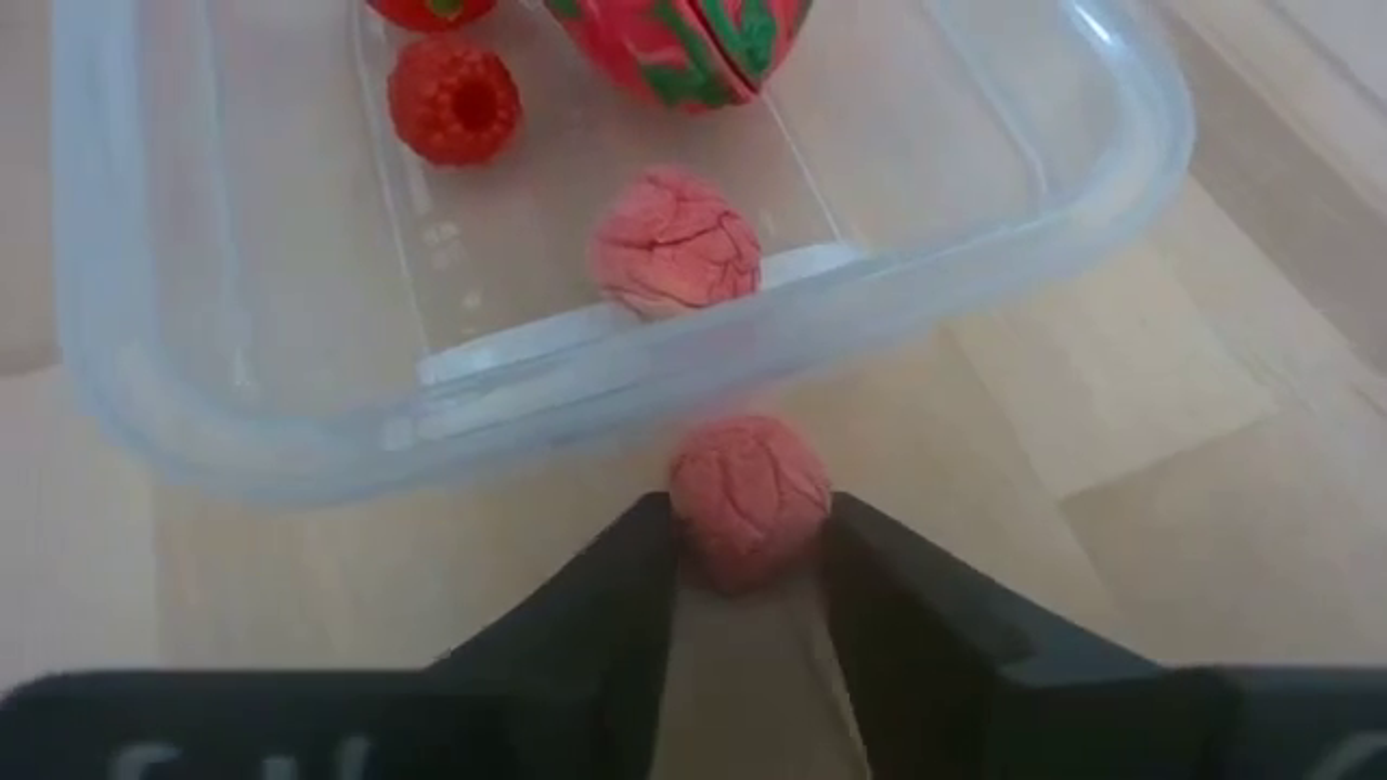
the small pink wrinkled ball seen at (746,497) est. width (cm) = 2.1
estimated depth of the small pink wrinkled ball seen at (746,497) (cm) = 9.5
